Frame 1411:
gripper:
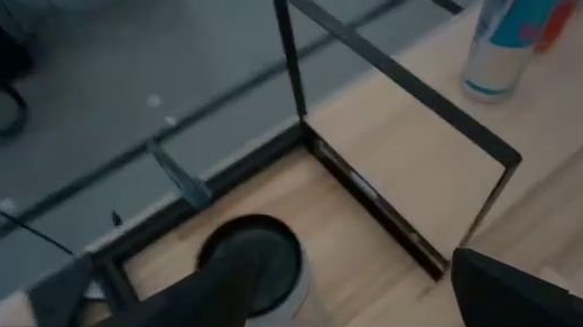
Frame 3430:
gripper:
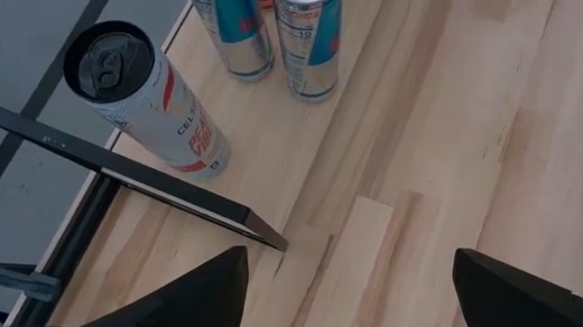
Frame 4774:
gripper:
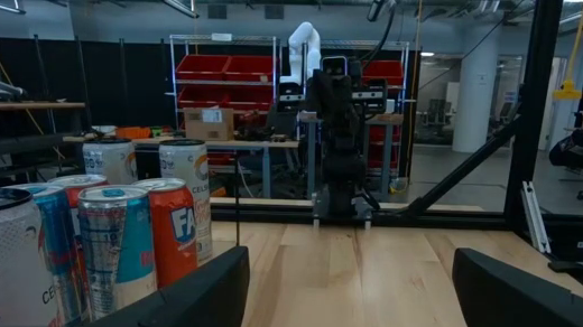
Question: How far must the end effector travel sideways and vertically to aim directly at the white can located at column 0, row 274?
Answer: I'd say 0.176 m to the left and 0.040 m down.

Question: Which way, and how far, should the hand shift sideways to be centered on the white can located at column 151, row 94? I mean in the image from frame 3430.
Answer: Approximately 0.116 m to the left.

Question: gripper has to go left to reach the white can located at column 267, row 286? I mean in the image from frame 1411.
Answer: yes

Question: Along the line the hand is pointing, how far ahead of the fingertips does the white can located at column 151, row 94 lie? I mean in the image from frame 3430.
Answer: 0.130 m forward.

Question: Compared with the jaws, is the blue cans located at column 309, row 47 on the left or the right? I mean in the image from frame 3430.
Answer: Left.

